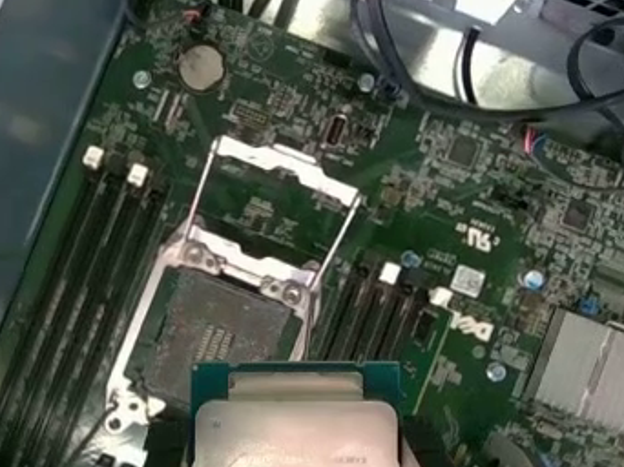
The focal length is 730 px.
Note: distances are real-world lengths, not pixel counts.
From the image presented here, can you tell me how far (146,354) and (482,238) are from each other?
0.157 m

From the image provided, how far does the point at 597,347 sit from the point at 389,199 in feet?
0.359

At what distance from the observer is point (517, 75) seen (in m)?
0.344

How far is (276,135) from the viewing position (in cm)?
32.3

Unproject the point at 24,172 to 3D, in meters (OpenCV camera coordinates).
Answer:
(-0.110, -0.023, 0.268)

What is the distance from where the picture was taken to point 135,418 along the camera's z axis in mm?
318

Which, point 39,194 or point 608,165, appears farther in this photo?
point 608,165

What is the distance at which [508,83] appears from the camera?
34.4cm

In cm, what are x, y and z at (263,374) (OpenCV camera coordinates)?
(-1.1, 3.0, 15.8)

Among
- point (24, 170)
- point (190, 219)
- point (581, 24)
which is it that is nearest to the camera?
point (24, 170)

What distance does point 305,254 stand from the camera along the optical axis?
325 millimetres

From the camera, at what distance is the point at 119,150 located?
31.7 centimetres

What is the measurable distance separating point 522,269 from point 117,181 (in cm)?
18.3

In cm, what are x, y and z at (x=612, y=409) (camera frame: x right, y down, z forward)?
(12.8, 7.5, 32.9)

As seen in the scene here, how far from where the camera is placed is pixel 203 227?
320 mm

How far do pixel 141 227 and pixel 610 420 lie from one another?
8.63 inches

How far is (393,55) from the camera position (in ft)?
0.922

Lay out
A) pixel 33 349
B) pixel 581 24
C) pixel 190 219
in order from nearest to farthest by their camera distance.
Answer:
1. pixel 190 219
2. pixel 33 349
3. pixel 581 24

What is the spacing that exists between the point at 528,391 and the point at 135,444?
173 mm

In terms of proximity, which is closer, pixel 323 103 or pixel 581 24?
pixel 323 103

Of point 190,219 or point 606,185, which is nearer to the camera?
point 190,219

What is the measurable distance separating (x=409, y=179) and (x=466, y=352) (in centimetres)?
8.1

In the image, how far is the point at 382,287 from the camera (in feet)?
1.057
